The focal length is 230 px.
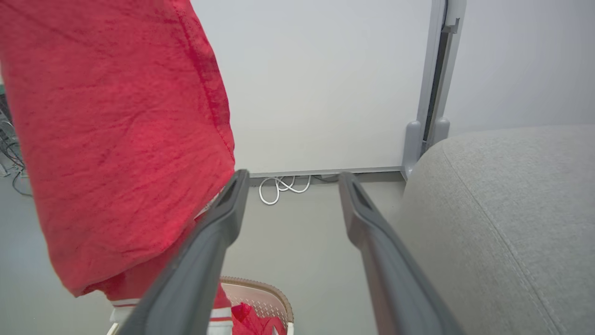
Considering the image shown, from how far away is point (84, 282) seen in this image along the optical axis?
124 millimetres

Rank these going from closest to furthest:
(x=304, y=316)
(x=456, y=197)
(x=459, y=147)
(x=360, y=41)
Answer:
1. (x=456, y=197)
2. (x=459, y=147)
3. (x=304, y=316)
4. (x=360, y=41)

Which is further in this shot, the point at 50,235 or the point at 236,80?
the point at 236,80

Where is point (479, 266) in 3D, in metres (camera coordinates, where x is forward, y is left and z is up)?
(0.230, -0.193, -0.106)

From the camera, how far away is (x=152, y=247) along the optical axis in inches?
5.20

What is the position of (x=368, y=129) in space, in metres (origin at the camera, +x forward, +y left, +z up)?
(0.705, -0.226, 0.114)

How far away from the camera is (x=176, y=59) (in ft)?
0.50

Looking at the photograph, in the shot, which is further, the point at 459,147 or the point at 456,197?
the point at 459,147

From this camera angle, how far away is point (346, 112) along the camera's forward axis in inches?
26.91

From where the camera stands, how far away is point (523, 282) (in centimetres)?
18.9

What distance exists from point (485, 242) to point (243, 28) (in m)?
0.66

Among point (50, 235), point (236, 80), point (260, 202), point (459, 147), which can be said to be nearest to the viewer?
point (50, 235)

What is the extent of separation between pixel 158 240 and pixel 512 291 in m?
0.29

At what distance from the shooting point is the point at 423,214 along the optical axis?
0.36m

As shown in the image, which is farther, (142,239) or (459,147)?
(459,147)

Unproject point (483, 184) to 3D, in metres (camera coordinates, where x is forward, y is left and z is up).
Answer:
(0.282, -0.238, -0.024)

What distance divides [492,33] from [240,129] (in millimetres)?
730

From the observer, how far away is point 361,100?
2.154 feet

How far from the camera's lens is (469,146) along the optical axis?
352mm

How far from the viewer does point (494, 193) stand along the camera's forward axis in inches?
10.40

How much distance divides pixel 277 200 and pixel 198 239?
0.77m

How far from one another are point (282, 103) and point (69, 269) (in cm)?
62.5

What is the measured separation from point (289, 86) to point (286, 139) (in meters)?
0.18
